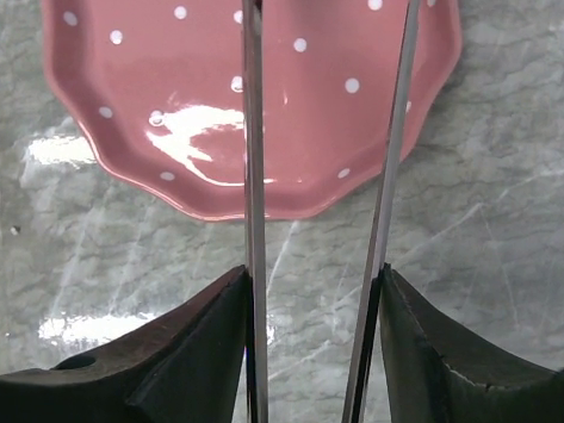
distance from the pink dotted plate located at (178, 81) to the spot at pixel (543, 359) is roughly 23.4 cm
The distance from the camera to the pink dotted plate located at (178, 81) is 23.9 cm.
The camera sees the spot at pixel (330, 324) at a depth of 24.3 cm.
